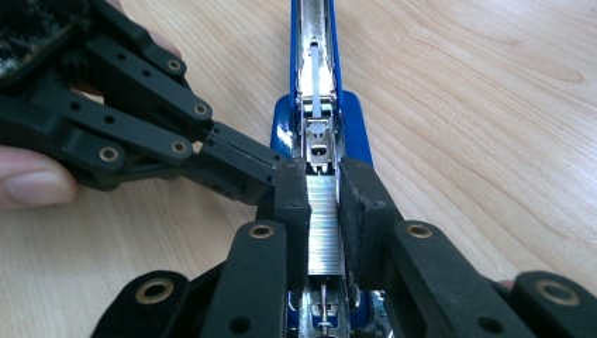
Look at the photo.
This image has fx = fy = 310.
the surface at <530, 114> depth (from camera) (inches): 6.8
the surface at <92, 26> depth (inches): 4.4
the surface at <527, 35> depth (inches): 8.0
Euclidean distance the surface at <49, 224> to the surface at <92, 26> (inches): 4.3
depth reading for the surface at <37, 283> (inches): 5.7
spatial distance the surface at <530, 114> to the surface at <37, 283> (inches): 10.6
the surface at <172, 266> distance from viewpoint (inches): 5.6
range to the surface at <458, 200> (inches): 5.8
